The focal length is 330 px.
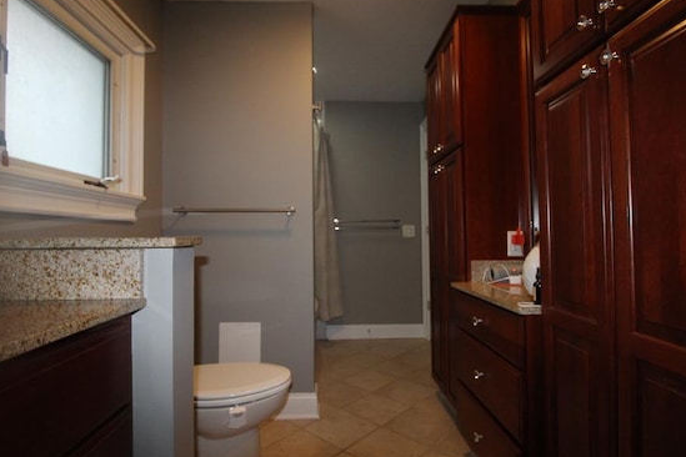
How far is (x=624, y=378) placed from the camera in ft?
2.33

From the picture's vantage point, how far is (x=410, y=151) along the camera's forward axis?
11.4 ft

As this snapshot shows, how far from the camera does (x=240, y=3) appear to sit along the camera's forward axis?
2.03m

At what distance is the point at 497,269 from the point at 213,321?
5.21 feet

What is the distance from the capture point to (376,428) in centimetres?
174

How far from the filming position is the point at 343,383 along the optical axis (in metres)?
2.31

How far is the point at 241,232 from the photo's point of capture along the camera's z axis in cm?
199

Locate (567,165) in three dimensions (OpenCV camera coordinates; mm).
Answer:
(615, -170, 899)

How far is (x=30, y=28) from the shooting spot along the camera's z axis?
125 centimetres

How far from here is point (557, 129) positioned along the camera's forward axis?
94 centimetres

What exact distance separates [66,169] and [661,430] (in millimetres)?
2001

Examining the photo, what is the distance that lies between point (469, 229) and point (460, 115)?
0.56 m

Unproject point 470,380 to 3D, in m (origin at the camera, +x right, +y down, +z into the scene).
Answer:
(0.56, 0.66, 1.42)

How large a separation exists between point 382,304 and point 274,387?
7.41ft

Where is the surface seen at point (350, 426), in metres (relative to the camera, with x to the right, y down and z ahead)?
(0.04, 1.08, 1.77)

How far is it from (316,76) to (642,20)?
259 cm

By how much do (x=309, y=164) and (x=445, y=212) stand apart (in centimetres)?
84

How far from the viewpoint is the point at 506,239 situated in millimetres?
1620

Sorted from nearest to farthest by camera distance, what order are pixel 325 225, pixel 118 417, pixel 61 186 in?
pixel 118 417
pixel 61 186
pixel 325 225

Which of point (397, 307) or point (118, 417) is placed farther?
point (397, 307)

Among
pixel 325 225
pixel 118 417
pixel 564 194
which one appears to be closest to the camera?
pixel 118 417

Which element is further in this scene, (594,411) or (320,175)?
(320,175)
